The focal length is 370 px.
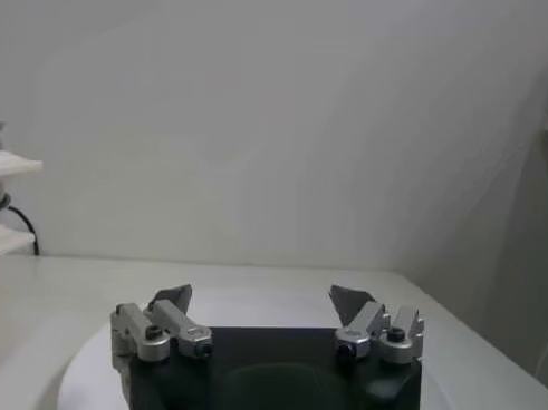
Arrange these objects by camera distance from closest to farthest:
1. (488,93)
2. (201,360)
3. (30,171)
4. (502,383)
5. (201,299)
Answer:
(201,360), (30,171), (502,383), (201,299), (488,93)

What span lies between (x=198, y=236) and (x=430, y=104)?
0.443 metres

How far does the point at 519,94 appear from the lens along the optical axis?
0.650 metres

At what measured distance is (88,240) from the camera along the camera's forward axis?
1.950ft

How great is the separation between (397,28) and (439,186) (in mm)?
270

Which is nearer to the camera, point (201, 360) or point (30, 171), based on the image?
point (201, 360)

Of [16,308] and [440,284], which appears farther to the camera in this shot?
[440,284]

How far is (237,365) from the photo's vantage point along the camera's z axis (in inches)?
5.37

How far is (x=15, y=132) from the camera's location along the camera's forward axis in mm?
550

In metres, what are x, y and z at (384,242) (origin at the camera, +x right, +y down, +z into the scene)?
(0.193, 0.066, 0.668)

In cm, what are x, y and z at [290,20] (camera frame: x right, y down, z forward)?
(2.5, -28.3, 57.3)

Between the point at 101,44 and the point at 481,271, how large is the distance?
75.9 centimetres

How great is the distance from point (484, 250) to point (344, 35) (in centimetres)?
45.6

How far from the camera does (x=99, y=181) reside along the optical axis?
0.580 meters

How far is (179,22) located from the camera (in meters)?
0.553

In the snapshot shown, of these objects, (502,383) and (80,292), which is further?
(80,292)

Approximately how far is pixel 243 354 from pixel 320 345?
0.033 m

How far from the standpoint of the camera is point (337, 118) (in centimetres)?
61.3

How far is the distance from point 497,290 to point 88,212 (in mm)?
748

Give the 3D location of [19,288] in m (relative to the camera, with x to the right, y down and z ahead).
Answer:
(-0.338, 0.111, 0.462)

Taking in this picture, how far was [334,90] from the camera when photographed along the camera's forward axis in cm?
60.3

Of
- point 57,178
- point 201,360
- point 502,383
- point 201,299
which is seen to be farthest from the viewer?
point 57,178

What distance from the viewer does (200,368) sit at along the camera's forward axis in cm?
13.4
